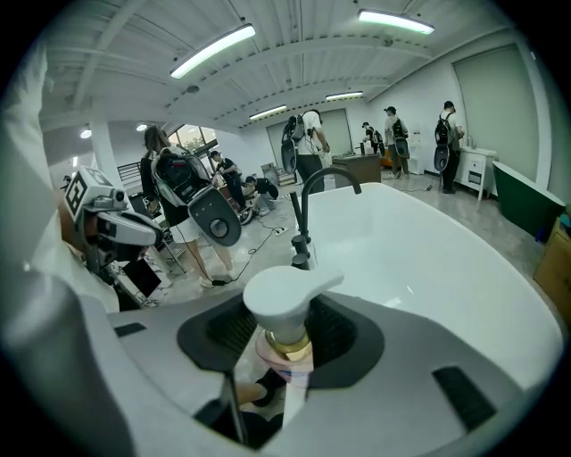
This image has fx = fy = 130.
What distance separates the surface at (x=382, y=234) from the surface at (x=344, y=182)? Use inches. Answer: around 41.7 in
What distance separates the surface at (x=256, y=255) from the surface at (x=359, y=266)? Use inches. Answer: around 42.7 in
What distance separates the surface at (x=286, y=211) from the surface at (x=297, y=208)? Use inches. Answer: around 75.6 in
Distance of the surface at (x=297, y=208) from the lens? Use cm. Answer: around 59.8 cm
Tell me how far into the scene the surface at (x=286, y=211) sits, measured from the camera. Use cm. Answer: around 250.8 cm
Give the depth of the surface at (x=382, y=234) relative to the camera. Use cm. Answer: around 94.5 cm
